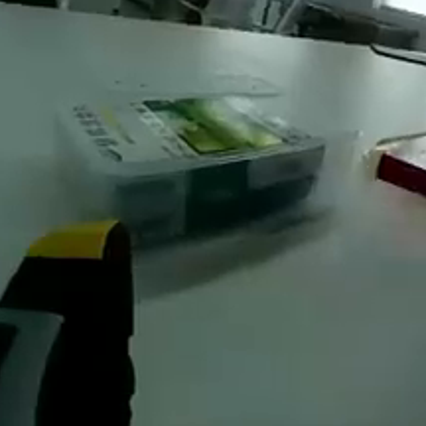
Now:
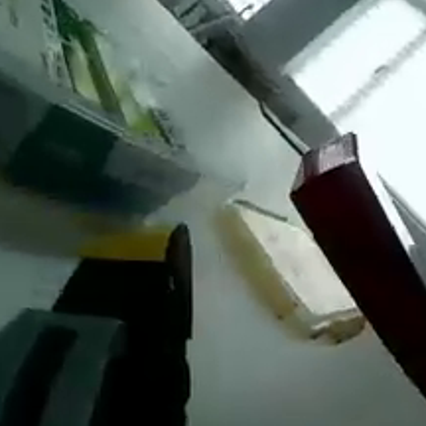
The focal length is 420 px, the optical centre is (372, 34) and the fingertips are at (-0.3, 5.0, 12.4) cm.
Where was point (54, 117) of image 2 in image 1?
[196, 178]
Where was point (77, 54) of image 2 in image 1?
[187, 127]
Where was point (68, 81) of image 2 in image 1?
[190, 150]
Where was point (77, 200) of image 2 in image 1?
[248, 218]
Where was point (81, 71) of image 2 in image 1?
[197, 136]
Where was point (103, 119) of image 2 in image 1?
[230, 156]
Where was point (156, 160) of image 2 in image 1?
[284, 157]
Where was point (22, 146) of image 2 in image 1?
[187, 211]
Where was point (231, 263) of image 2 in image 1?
[394, 192]
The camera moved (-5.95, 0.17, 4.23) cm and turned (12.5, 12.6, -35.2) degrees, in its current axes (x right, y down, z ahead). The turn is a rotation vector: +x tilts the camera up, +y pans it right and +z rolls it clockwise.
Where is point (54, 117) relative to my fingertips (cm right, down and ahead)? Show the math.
Same point in image 1: (196, 178)
Lens distortion: too large to triangulate
Depth ≈ 14.6 cm
Right of the camera ≈ -14.3 cm
Down from the camera ≈ 3.7 cm
Offset = (right, down, depth) - fingertips = (-14.3, 3.7, 14.6) - (-0.3, 5.0, 12.4) = (-14.0, -1.3, 2.2) cm
Between the fingers? no
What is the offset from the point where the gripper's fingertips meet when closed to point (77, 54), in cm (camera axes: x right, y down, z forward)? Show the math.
Same point in image 1: (187, 127)
Lens distortion: too large to triangulate
Depth ≈ 20.1 cm
Right of the camera ≈ -17.2 cm
Down from the camera ≈ 1.2 cm
Offset = (right, down, depth) - fingertips = (-17.2, 1.2, 20.1) - (-0.3, 5.0, 12.4) = (-16.9, -3.8, 7.7) cm
Between the fingers? no
